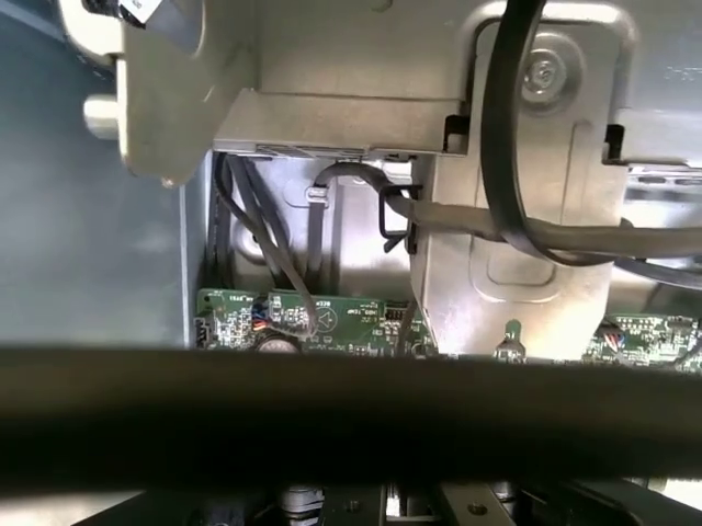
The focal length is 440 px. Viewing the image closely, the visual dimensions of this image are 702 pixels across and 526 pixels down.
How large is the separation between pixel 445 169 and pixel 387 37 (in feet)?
0.113

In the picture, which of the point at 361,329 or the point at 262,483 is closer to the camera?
the point at 262,483

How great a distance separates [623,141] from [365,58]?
0.068 m

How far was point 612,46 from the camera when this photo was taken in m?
0.102

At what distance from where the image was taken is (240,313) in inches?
7.98

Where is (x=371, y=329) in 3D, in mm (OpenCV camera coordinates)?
(9, 29, 202)

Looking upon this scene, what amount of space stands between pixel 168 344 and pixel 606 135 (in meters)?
0.174

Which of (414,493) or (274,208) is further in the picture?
(274,208)

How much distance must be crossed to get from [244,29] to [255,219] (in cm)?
11.6

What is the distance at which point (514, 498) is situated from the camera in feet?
0.391

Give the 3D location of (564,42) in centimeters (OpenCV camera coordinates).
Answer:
(5.1, -5.4, 10.2)

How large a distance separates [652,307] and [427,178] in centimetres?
16.0

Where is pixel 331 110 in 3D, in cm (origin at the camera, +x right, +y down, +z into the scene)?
(-0.5, -4.0, 10.9)

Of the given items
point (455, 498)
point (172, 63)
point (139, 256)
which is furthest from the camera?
point (139, 256)

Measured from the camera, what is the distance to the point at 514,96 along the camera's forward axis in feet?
0.227

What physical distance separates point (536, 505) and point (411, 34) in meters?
0.127

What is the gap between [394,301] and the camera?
200 mm

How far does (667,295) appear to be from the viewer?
0.208 m

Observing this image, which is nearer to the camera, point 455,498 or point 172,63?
point 172,63

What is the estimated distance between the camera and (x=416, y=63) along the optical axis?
0.344 ft

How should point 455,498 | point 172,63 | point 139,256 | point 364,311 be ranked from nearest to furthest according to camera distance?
point 172,63, point 455,498, point 139,256, point 364,311

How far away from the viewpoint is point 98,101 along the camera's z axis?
0.178ft

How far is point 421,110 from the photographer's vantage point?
0.355ft
